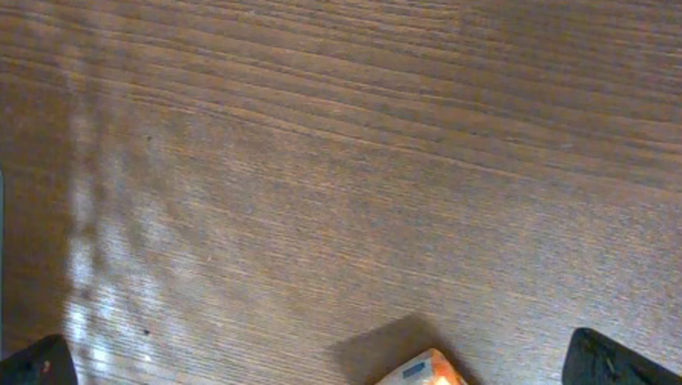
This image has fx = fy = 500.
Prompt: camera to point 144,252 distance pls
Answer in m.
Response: 0.253

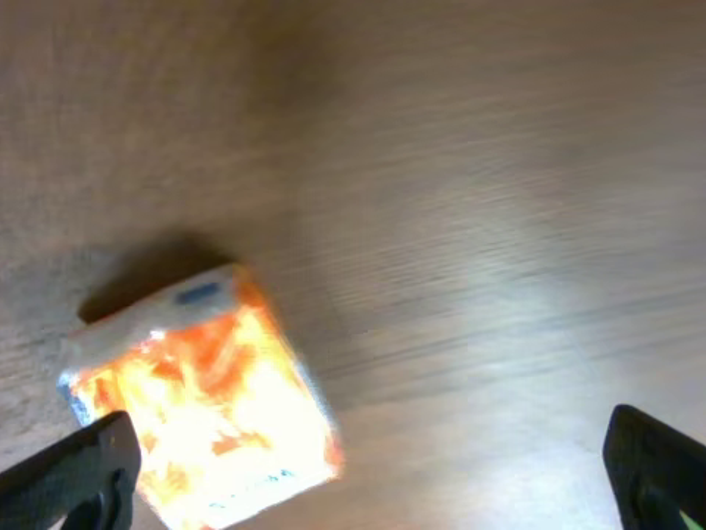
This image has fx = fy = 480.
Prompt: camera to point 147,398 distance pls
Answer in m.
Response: 0.120

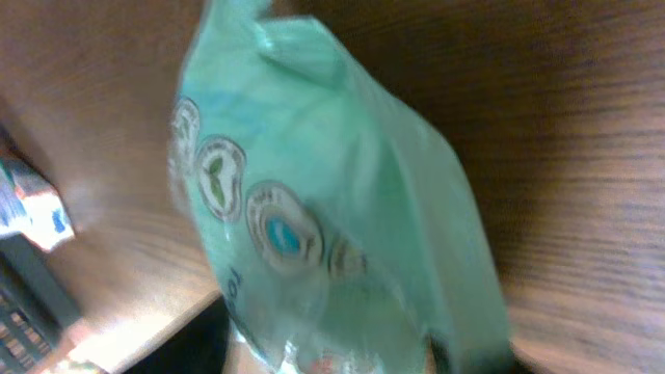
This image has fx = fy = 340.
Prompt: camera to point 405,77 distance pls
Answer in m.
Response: 0.069

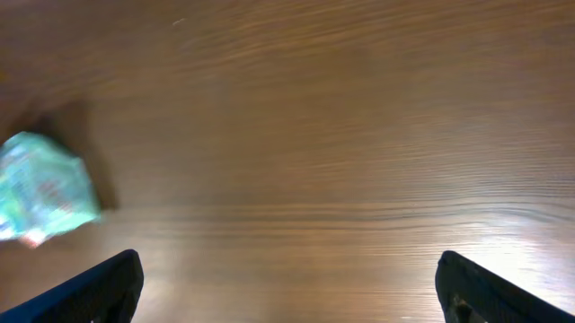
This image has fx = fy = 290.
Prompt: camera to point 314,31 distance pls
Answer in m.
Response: 0.247

